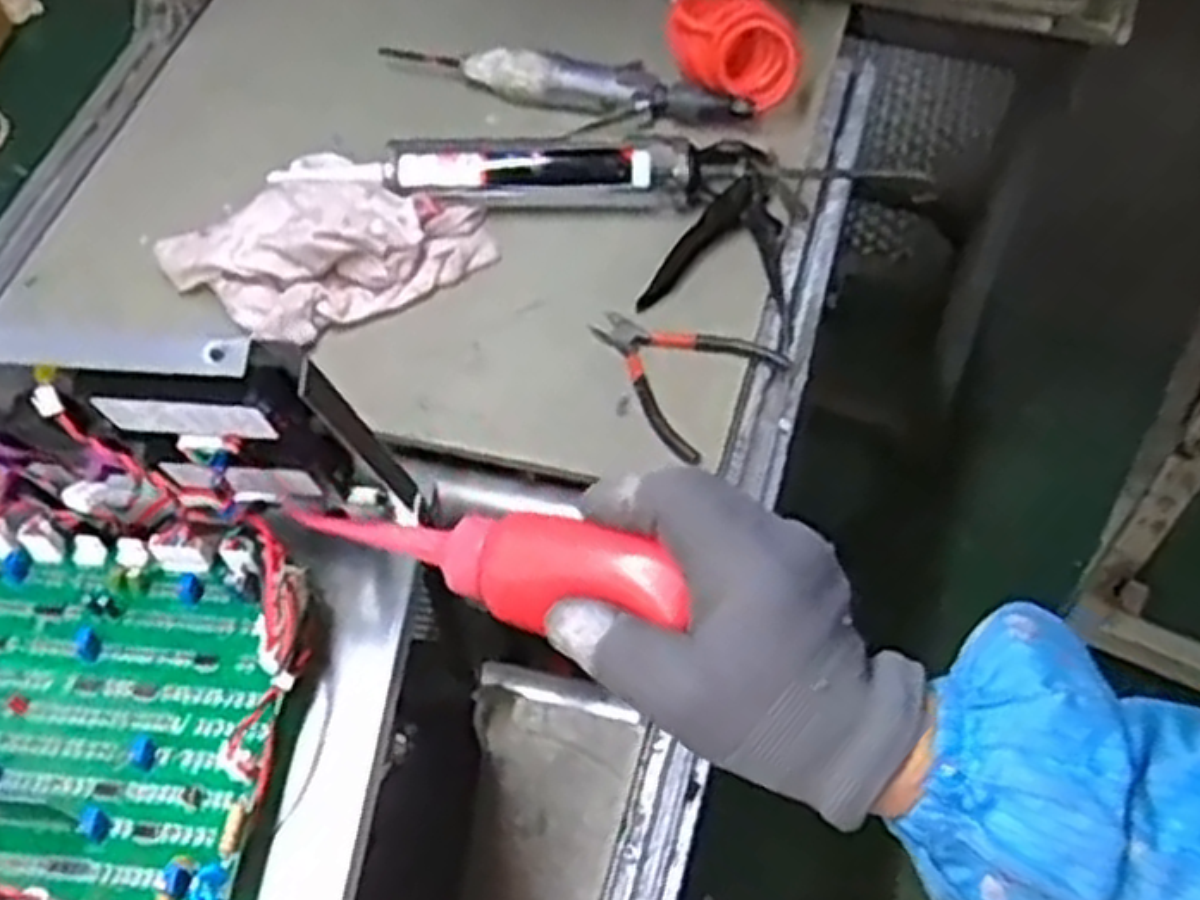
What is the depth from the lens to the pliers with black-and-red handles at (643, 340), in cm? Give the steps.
Edge pixels: (592, 328), (790, 362)
True size across the line of sight ≈ 14.9 cm
Size in pixels = sqrt((790 - 592)^2 + (362 - 328)^2) = 201 px
Focal length ≈ 1160 px
Distance = focal length * true size / size in pixels = 1160 * 14.9 / 201 = 86.0 cm
